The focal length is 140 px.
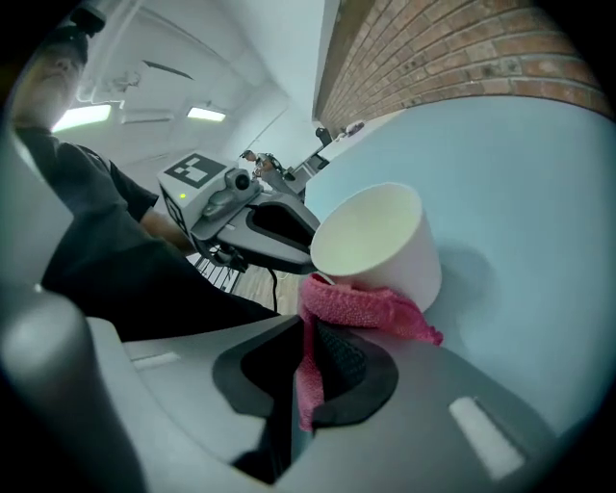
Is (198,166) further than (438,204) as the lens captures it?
No

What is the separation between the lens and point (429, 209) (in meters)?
0.154

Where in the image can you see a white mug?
(376, 245)

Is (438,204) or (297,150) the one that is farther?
(297,150)

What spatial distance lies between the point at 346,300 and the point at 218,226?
12.7 centimetres

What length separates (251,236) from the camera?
12.4 centimetres

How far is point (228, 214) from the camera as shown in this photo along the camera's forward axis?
13.3 cm

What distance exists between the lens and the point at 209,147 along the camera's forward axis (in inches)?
129.22

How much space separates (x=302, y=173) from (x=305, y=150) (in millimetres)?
614

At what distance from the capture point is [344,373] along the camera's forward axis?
0.065 meters

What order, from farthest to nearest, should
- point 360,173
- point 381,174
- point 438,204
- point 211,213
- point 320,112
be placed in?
point 320,112 → point 360,173 → point 381,174 → point 438,204 → point 211,213

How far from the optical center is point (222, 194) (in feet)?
0.435

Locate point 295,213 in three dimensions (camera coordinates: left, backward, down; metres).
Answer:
(0.016, -0.150, -0.034)

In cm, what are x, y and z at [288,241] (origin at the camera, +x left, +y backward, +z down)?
(2.0, -12.5, -0.4)

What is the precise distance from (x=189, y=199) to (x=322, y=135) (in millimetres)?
3472

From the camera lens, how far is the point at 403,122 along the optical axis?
442 millimetres

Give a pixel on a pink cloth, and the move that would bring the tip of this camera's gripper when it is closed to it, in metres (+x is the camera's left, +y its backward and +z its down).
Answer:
(362, 306), offset (-0.040, 0.021, -0.014)

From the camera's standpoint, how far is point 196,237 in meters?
0.115

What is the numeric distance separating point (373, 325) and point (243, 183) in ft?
0.577
